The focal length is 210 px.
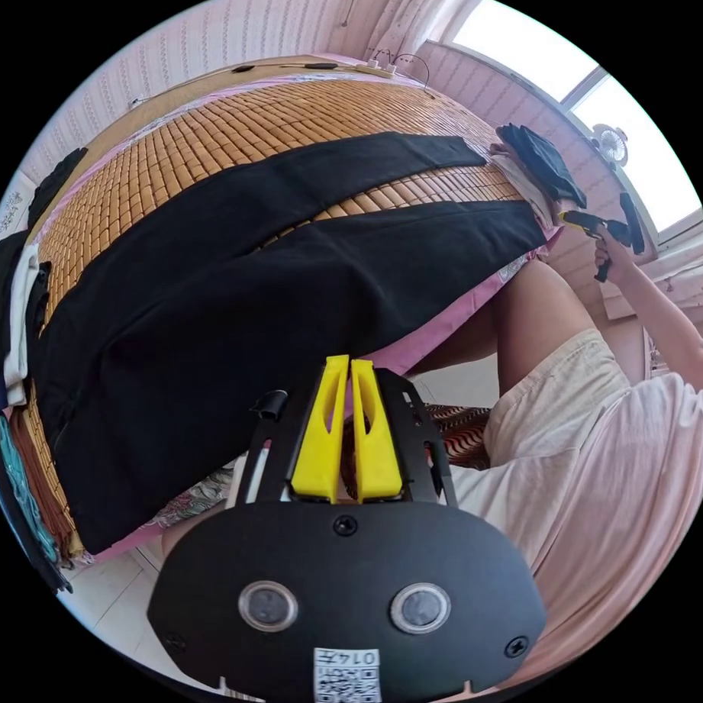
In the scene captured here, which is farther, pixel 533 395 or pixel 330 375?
pixel 533 395

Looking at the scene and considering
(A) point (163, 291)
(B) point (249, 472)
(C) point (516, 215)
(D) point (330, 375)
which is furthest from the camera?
(C) point (516, 215)

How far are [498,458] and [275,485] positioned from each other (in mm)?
277

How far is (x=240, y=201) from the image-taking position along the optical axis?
211 millimetres

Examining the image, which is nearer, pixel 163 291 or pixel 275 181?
pixel 163 291

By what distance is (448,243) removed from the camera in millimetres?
254

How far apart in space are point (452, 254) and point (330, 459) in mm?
288

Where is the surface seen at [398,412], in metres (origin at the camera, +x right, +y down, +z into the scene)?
(0.020, 0.025, 0.086)

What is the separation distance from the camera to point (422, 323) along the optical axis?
23.7 centimetres

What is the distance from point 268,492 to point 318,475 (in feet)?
0.057

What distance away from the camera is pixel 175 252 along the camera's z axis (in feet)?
0.613

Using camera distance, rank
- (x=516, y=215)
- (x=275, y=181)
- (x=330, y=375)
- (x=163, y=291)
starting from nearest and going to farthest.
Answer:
1. (x=330, y=375)
2. (x=163, y=291)
3. (x=275, y=181)
4. (x=516, y=215)

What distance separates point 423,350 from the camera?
0.263 meters

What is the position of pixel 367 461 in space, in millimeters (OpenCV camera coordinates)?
(5, 37, 68)

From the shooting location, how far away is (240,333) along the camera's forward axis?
187 millimetres

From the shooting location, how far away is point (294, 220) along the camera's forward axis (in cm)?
22.2

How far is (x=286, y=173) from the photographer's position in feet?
0.764

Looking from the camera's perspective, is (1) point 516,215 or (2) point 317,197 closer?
(2) point 317,197

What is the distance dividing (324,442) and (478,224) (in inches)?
14.74

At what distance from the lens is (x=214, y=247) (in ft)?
0.648

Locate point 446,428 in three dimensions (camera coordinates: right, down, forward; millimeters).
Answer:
(196, 158, 400)

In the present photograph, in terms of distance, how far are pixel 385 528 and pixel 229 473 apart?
0.210 m
